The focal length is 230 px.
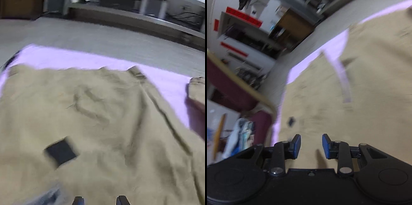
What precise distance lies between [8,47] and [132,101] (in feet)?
4.38

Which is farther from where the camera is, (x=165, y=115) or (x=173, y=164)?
(x=165, y=115)

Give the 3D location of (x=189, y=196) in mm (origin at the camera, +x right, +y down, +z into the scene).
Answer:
(89, 92, 200)

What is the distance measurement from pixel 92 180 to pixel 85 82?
181 millimetres

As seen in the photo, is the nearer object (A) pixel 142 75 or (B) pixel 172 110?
(B) pixel 172 110

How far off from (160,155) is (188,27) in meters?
2.05

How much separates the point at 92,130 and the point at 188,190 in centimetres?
12.9

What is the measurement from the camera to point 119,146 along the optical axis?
0.25 meters

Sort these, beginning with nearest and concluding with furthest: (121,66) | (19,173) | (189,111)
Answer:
(19,173) < (189,111) < (121,66)

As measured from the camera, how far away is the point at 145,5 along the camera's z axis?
1.92m

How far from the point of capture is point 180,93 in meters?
0.42

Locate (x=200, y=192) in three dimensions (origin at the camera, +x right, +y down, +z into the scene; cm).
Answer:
(10.2, 8.8, 20.2)

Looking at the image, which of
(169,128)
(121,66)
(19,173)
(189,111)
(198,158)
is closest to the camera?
(19,173)

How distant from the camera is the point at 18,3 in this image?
6.132ft

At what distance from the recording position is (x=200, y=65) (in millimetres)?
1716

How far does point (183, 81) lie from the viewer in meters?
0.47

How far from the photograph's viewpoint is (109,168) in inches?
8.82

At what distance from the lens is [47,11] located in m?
2.08

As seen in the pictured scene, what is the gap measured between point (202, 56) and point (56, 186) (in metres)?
2.07

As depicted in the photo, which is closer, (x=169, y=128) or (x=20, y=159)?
(x=20, y=159)

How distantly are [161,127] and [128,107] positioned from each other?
0.06 metres

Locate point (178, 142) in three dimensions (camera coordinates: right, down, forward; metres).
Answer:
(0.094, 0.047, 0.265)

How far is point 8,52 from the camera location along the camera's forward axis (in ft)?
4.40
